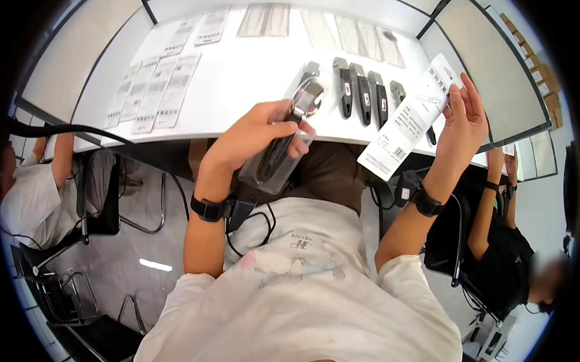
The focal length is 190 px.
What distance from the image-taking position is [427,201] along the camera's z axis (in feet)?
0.828

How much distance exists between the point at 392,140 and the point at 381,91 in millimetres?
191

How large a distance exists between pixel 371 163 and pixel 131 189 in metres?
1.298

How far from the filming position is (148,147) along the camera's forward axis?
41.96 inches

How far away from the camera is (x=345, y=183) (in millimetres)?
488

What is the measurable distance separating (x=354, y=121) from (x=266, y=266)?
1.134 feet

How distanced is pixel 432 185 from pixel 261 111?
0.939 feet

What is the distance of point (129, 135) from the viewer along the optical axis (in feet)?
1.039

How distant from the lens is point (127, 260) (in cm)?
89.8

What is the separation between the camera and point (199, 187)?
253mm

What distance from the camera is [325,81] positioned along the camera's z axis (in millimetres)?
368

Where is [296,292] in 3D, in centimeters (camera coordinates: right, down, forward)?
(1.0, 16.7, 25.0)

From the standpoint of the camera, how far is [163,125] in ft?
1.082

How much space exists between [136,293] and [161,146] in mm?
1070

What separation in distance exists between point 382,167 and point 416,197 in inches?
3.53

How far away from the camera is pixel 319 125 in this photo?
0.362 metres

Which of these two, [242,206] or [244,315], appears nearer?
[244,315]

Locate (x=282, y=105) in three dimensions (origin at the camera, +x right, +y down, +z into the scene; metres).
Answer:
(-0.011, -0.110, 0.259)

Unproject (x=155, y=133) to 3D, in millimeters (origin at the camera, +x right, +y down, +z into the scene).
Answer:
(-292, -107, 328)
